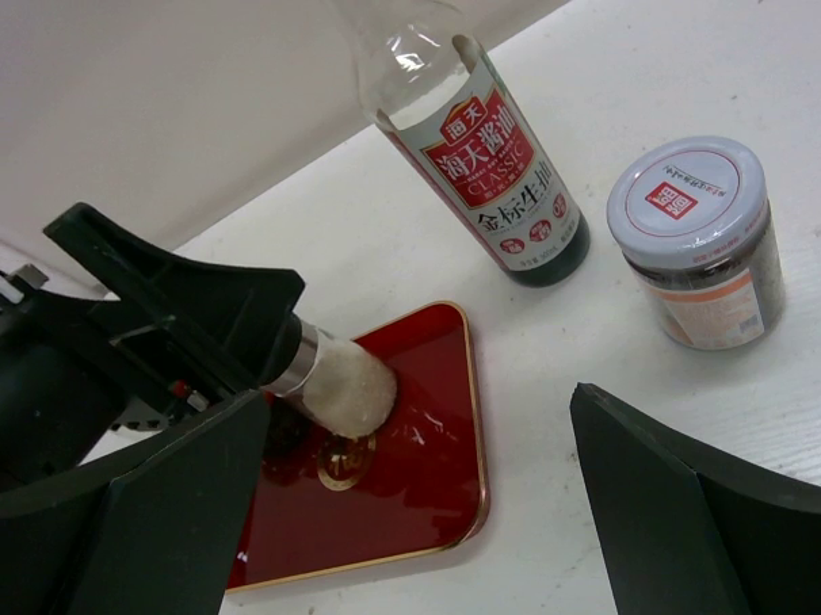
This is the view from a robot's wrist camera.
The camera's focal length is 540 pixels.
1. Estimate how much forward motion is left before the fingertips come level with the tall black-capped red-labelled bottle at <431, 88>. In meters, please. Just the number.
0.159
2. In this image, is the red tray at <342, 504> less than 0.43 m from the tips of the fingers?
Yes.
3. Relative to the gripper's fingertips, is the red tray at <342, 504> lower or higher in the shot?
Lower.
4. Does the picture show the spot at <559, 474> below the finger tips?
Yes.
